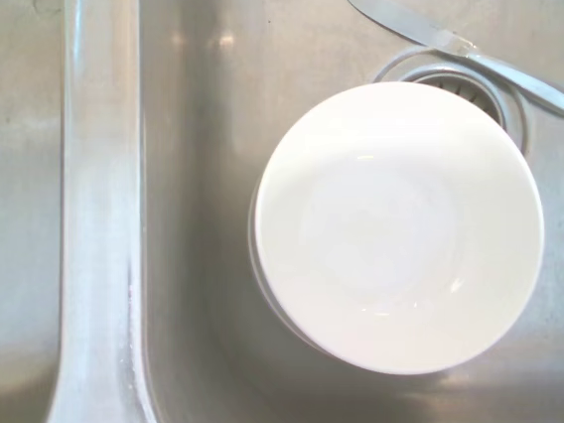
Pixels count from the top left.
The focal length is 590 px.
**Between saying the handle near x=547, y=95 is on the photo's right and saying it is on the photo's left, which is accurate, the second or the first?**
the first

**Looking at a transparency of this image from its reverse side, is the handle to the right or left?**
left

